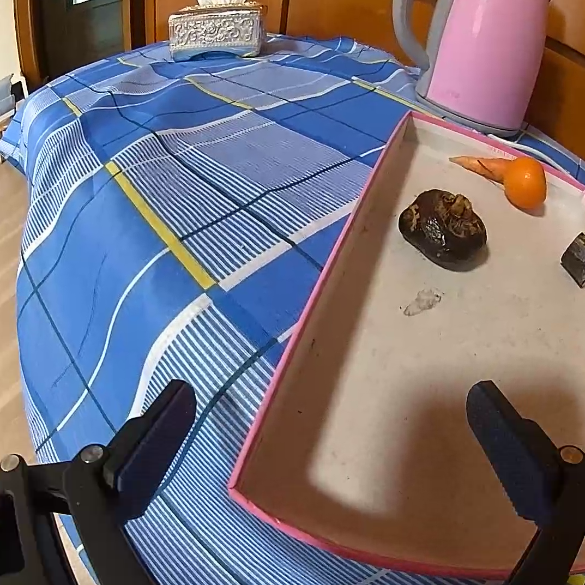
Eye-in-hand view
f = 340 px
### If the lens is focused on the carrot, should I tell the photographer to turn the focus nearer or farther to sharpen the dark mottled fruit at (x=440, y=223)?
Nearer.

### If this scene were split into depth-ordered layers for compositing, would the layer for the carrot sit above the layer for the dark mottled fruit at (x=440, y=223)?
No.

